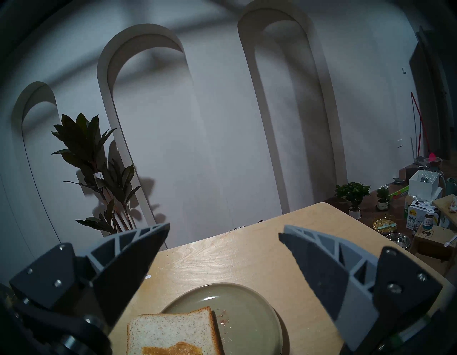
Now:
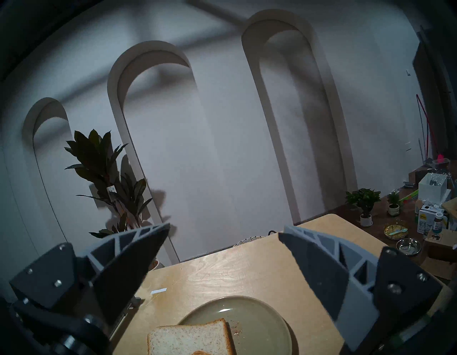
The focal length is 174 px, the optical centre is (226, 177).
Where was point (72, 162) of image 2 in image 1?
[58, 147]
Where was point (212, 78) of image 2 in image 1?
[206, 64]
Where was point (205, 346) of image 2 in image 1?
[188, 336]
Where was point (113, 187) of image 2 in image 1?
[100, 173]
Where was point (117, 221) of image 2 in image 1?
[104, 208]
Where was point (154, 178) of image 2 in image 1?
[143, 165]
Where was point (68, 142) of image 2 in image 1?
[56, 126]
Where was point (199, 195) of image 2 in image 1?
[189, 184]
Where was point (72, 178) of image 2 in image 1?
[59, 163]
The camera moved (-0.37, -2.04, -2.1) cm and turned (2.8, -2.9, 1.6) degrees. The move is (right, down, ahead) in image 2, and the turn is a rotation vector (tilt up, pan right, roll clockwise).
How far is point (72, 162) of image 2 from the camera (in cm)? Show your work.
In image 1: (58, 147)
Lens distortion: too large to triangulate
Estimated depth ≈ 165.4 cm
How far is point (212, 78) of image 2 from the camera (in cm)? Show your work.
In image 1: (206, 64)
Lens distortion: too large to triangulate
Estimated depth ≈ 147.0 cm
